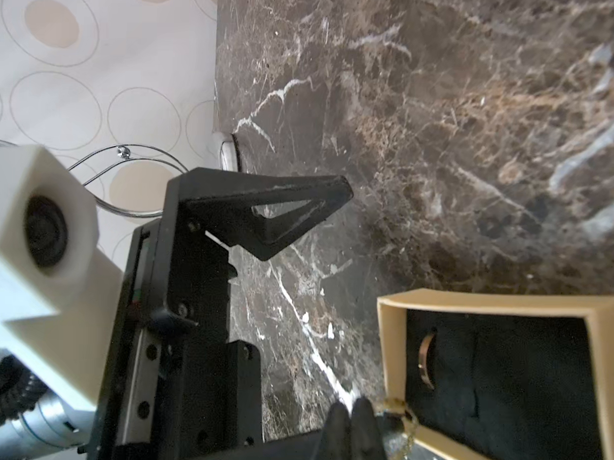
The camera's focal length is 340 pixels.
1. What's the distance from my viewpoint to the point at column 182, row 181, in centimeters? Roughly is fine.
The camera is 17 cm from the point at column 182, row 181.
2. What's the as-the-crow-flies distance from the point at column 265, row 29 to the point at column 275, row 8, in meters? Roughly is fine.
I'd say 0.03 m.
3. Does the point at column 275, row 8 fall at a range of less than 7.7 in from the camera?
No
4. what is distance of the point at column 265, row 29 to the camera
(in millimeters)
Around 335 mm.
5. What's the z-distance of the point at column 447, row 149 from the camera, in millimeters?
Somewhere near 131 mm.
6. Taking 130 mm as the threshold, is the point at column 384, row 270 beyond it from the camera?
Yes
